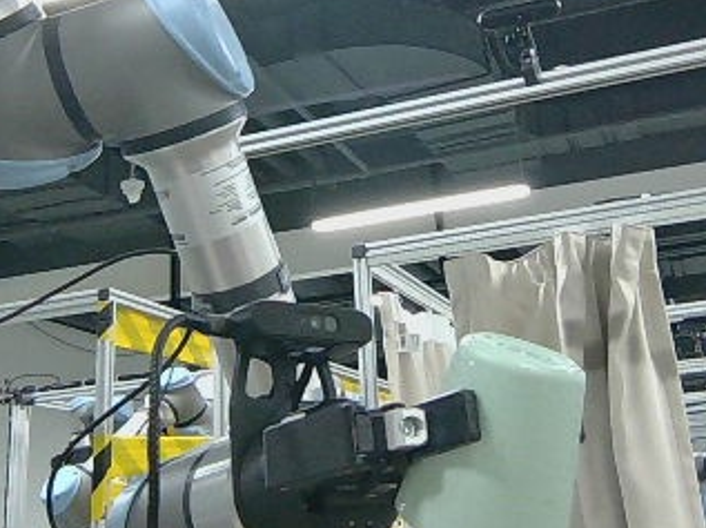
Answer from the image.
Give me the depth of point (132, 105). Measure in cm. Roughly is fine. 83cm
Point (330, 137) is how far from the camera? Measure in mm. 1585mm
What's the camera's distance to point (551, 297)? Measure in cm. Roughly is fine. 203cm
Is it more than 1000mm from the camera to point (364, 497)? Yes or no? no
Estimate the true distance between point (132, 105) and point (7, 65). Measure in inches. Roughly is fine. 4in
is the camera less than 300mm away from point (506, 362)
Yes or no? no
